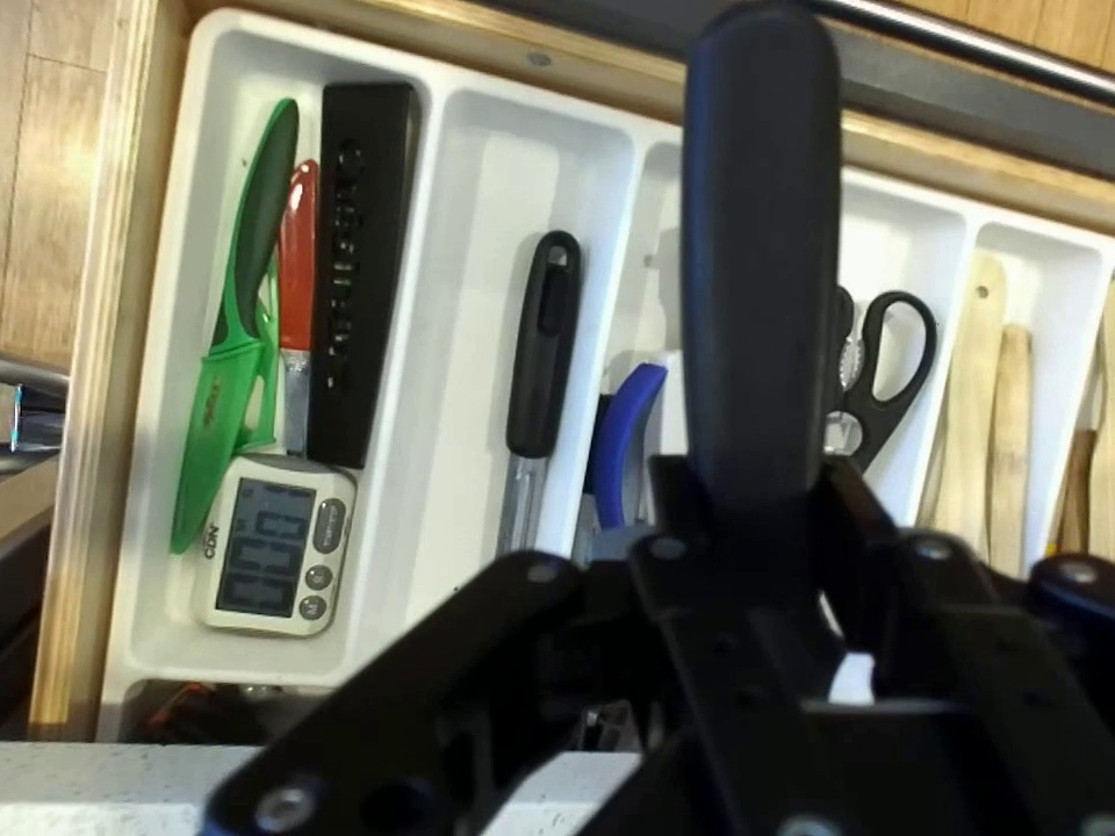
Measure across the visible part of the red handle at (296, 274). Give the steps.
Real span ≈ 8.4 cm
Edge pixels: (294, 350), (299, 165)
Apparent span = √((299 - 294)² + (350 - 165)²) = 185 px
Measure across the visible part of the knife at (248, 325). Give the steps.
Real span ≈ 17.2 cm
Edge pixels: (222, 476), (289, 99)
Apparent span = √((289 - 222)² + (476 - 99)²) = 383 px
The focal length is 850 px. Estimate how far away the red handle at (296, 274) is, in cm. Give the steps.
Distance = focal length · real span / apparent span = 850 · 8.4 / 185 = 38.6 cm
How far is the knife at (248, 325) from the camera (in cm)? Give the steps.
Distance = focal length · real span / apparent span = 850 · 17.2 / 383 = 38.2 cm
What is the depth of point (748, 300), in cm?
14.4
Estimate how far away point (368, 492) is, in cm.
40.2
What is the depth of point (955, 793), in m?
0.08
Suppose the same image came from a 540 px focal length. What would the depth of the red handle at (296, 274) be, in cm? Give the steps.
Distance = focal length · real span / apparent span = 540 · 8.4 / 185 = 24.5 cm
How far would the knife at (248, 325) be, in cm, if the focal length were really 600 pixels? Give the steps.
Distance = focal length · real span / apparent span = 600 · 17.2 / 383 = 26.9 cm
